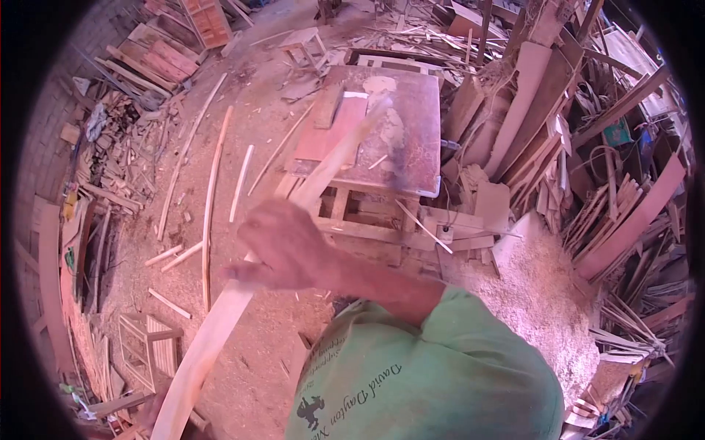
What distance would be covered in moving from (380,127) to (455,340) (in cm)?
81.6

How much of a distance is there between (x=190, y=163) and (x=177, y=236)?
74.0cm

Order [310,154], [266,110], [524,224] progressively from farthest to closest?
[266,110], [524,224], [310,154]

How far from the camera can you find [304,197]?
33.3cm

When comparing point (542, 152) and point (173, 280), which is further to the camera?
point (173, 280)

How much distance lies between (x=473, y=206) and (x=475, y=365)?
4.334 ft

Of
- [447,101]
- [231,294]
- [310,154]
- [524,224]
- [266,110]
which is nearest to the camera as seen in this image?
[231,294]

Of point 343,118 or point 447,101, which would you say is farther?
point 447,101

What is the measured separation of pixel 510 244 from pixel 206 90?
11.695ft

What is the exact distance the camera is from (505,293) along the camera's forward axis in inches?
48.17

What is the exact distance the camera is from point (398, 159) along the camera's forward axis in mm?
805

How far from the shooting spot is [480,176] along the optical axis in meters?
1.310

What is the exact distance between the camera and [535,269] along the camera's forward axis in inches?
48.52

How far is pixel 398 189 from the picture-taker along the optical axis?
0.799 metres

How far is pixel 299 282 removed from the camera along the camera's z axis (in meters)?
0.262

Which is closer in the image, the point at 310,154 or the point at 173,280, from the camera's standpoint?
the point at 310,154

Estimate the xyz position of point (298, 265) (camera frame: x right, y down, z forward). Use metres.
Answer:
(-0.072, 0.048, 0.259)

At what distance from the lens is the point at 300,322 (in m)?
1.402

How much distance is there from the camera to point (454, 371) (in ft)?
0.558

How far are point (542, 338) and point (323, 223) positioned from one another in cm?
141.8

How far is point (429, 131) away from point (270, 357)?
5.648 ft

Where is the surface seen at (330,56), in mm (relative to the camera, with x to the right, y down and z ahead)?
(-300, -1779, 1857)

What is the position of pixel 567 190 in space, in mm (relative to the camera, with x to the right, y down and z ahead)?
(1686, -283, 1211)
